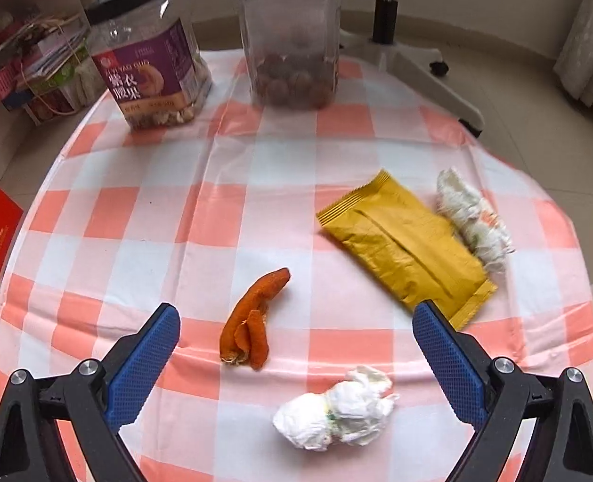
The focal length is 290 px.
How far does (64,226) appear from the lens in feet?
0.765

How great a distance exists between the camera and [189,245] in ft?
0.703

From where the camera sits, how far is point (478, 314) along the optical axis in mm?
175

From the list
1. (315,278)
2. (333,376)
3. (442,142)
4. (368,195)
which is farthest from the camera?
(442,142)

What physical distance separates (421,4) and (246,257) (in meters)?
1.175

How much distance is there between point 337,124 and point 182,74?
163mm

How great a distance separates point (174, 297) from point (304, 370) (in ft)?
0.345

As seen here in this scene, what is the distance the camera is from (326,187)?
0.757 ft

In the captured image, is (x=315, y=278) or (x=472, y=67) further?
(x=472, y=67)

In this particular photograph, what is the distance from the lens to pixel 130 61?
0.199 metres

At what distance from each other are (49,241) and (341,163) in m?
0.312

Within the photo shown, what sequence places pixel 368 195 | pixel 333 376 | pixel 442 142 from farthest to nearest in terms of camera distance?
pixel 442 142 → pixel 368 195 → pixel 333 376

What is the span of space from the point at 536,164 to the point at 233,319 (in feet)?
2.737

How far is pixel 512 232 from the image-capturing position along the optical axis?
0.200 m

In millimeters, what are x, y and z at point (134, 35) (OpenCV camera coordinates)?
(-143, -177, 176)

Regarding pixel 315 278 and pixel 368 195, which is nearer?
pixel 315 278

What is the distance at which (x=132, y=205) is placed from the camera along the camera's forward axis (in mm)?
237

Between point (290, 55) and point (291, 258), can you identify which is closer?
point (291, 258)

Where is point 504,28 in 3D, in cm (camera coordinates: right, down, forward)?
(88.8, -88.1, 73.0)

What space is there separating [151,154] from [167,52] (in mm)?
107

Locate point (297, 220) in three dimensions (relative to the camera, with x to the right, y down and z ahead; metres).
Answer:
(0.001, -0.015, 0.220)

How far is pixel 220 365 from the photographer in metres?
0.174

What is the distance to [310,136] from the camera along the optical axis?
10.15 inches
